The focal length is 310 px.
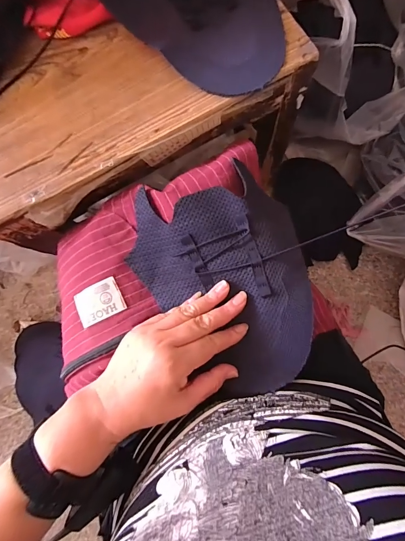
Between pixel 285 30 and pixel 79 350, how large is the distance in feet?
1.44

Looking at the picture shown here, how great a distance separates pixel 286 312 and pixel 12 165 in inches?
13.38

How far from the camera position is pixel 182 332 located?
309 mm

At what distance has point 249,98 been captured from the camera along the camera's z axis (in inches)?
14.16

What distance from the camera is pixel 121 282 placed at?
0.37 metres

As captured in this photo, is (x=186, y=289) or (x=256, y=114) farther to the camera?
(x=256, y=114)

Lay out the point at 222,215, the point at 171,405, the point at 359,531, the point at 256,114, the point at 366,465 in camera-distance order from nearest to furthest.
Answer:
1. the point at 359,531
2. the point at 366,465
3. the point at 171,405
4. the point at 222,215
5. the point at 256,114

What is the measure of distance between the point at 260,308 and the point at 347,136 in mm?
378

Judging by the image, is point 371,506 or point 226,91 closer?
point 371,506

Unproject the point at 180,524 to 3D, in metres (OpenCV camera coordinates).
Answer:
(-0.012, 0.162, 0.214)

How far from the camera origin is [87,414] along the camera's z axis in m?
0.29

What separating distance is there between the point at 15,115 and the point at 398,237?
63.3 centimetres

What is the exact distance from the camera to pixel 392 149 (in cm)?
54.3

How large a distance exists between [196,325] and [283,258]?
4.64 inches

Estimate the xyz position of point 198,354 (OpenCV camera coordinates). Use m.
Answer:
(-0.001, 0.079, 0.306)

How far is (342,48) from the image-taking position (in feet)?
1.24

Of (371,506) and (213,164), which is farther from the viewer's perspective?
(213,164)

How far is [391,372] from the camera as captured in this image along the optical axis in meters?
0.75

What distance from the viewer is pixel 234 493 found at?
216mm

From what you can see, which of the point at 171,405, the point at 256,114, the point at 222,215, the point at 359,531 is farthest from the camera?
the point at 256,114

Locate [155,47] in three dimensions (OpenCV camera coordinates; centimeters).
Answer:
(-5.0, -24.8, 34.5)

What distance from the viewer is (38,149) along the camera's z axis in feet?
1.20

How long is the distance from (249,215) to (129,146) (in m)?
0.15
